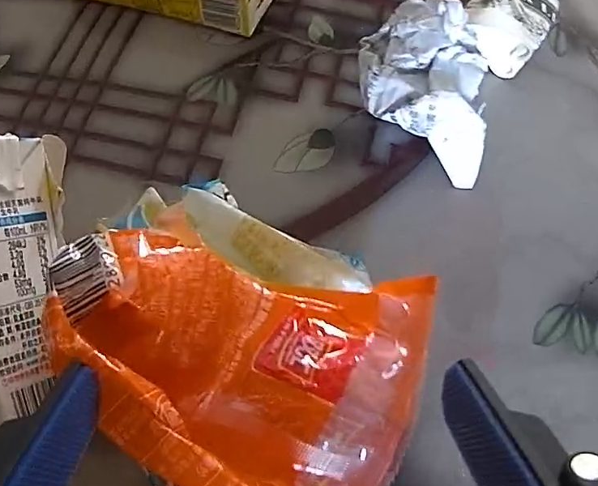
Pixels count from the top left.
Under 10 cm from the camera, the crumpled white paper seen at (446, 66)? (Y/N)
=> N
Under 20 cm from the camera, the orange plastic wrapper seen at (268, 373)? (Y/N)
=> Y
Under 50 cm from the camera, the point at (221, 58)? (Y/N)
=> Y
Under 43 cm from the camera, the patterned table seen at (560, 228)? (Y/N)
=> Y
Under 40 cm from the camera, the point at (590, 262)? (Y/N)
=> Y
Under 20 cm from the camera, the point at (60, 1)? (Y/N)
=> N
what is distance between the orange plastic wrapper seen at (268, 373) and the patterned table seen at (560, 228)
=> 17.5 cm
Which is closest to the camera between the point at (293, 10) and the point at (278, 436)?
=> the point at (278, 436)
